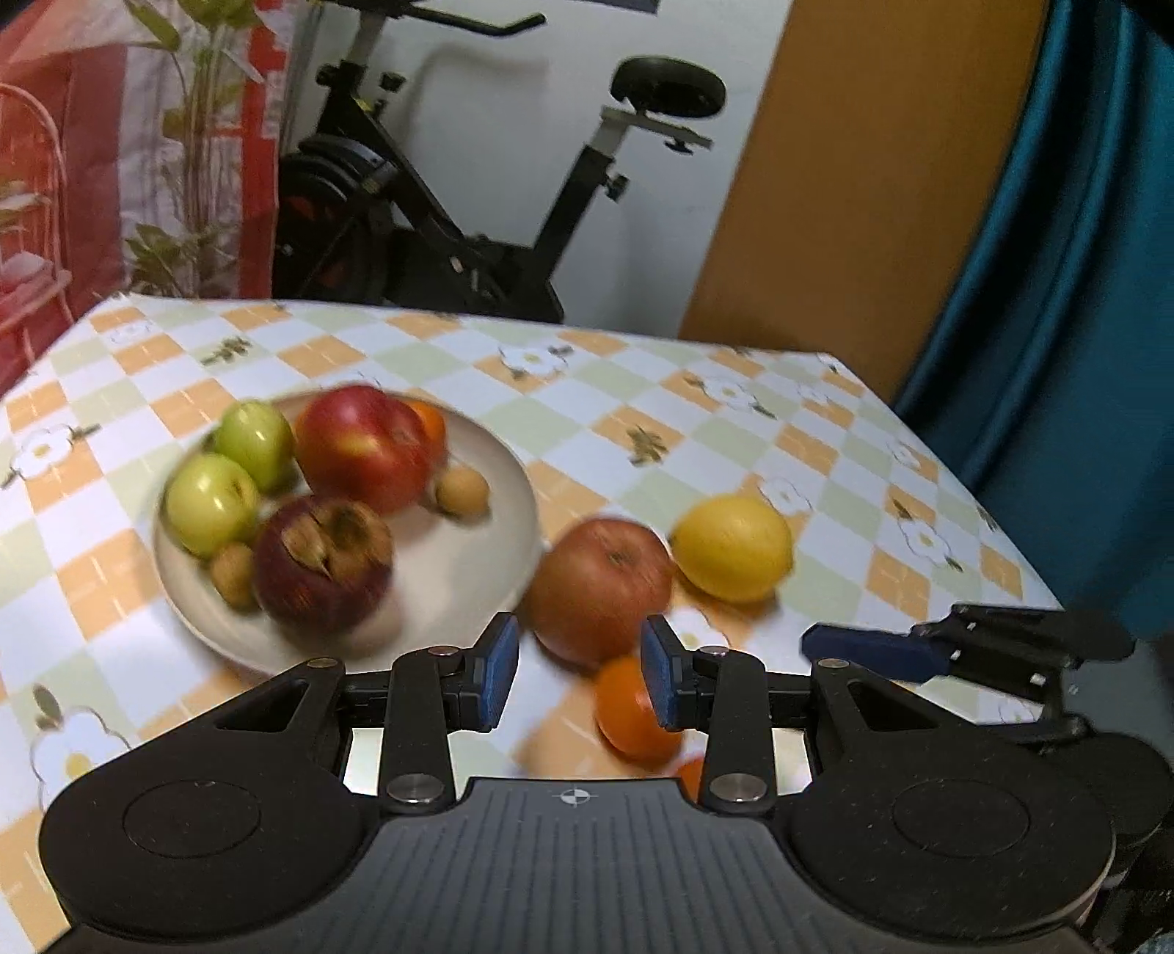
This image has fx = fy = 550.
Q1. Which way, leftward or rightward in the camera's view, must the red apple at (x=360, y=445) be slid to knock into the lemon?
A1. Rightward.

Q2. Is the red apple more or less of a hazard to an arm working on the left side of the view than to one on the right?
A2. More.

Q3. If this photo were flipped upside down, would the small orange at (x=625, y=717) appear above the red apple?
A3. Yes.

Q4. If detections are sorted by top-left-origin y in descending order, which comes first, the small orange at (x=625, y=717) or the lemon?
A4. The small orange.

